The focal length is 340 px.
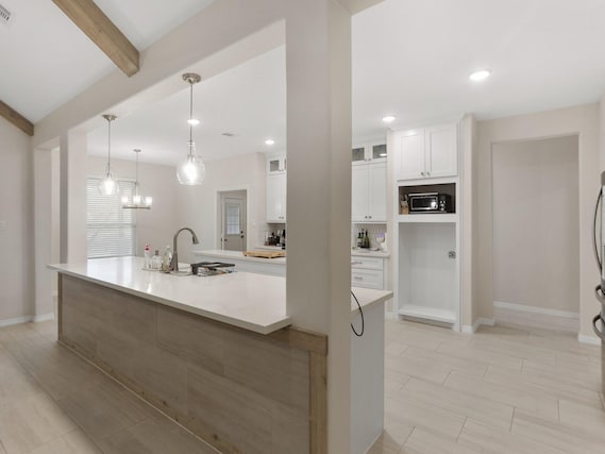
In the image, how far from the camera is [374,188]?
508 cm

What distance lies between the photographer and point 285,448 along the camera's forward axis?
5.53 feet

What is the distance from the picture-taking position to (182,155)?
6414mm

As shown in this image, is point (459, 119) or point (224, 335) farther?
point (459, 119)

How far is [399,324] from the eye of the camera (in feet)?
14.8

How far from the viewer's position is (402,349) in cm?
364

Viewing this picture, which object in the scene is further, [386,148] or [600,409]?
[386,148]

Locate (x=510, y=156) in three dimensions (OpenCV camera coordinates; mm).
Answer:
(3125, -1055, 5301)

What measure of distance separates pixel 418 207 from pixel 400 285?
3.47ft

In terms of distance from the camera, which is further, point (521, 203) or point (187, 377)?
point (521, 203)

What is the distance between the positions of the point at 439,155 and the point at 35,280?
5516mm

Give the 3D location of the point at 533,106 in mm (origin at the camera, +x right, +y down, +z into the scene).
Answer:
(2521, -1316, 3871)

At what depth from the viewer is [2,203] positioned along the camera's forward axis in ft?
13.9

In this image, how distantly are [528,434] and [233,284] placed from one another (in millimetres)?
2144

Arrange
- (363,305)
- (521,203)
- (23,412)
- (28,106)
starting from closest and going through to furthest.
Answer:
(363,305)
(23,412)
(28,106)
(521,203)

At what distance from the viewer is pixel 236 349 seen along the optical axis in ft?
6.16

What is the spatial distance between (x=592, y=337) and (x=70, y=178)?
5.86 m

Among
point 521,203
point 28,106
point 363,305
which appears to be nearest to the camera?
point 363,305

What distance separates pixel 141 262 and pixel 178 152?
3093 millimetres

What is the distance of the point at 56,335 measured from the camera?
3.91 m

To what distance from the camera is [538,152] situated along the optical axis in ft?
16.7

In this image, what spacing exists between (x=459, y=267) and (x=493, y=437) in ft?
7.48

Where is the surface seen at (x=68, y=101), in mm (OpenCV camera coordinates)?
(-2506, -1342, 3583)
